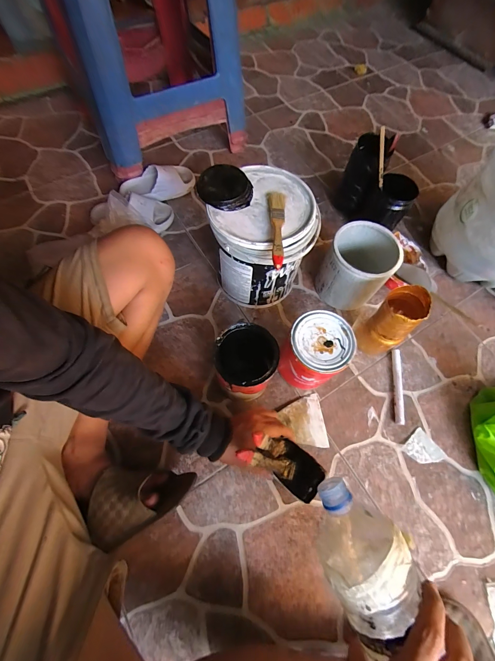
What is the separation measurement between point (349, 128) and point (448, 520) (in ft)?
3.41

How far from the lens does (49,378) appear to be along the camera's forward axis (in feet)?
0.90

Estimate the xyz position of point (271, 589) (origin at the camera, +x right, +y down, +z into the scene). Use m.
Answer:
(0.036, 0.389, 0.418)

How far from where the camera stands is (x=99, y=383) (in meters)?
0.31

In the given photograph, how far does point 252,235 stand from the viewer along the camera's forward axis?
1.438 ft

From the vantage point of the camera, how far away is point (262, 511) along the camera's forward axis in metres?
0.46

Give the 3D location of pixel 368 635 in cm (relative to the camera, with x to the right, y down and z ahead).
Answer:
(10.3, 26.1, 23.8)

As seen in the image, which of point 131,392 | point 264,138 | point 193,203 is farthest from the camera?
point 264,138

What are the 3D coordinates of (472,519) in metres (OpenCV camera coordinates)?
(0.375, 0.316, 0.466)

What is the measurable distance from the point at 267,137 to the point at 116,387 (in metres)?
0.85

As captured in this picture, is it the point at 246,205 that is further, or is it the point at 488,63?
the point at 488,63

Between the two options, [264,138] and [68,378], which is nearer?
[68,378]

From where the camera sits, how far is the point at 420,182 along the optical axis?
2.654ft

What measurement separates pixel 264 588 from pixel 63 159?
1056mm

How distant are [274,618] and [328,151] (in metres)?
1.06

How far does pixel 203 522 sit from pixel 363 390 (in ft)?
1.20

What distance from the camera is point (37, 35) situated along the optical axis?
0.77m

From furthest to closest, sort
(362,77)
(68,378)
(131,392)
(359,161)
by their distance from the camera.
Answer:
1. (362,77)
2. (359,161)
3. (131,392)
4. (68,378)

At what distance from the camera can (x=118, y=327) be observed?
0.41 meters

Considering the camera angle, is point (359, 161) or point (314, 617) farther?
point (359, 161)

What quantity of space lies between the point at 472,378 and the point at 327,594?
0.47 meters

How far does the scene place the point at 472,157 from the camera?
2.904ft

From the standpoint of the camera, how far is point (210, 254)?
668mm
